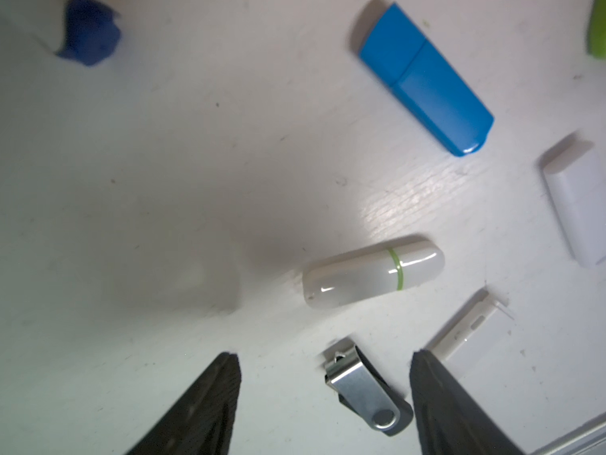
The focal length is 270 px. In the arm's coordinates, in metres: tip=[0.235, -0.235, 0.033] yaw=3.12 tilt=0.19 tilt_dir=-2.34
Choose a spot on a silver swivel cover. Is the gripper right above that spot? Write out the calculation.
Silver swivel cover: at (368, 394)
Spot straight below the gripper: (321, 313)
Offset right in the image ≈ 0.021 m
Offset up in the image ≈ -0.038 m
Image right, in the arm's axes = (cos(yaw), sin(yaw)) = (cos(3.12), sin(3.12)) = (-1.000, 0.022)
Image up, in the arm's axes = (-sin(yaw), cos(yaw)) = (-0.022, -1.000)
Move = offset right × image right + offset up × image up = 0.021 × (-1.000, 0.022) + (-0.038) × (-0.022, -1.000) = (-0.020, 0.038) m
Target = tip + move = (0.235, -0.235) + (-0.020, 0.038) = (0.215, -0.197) m
Distance to move = √((-0.020)² + 0.038²) = 0.043 m
Lined up (within 0.02 m)? 0.043 ≥ 0.02, so no
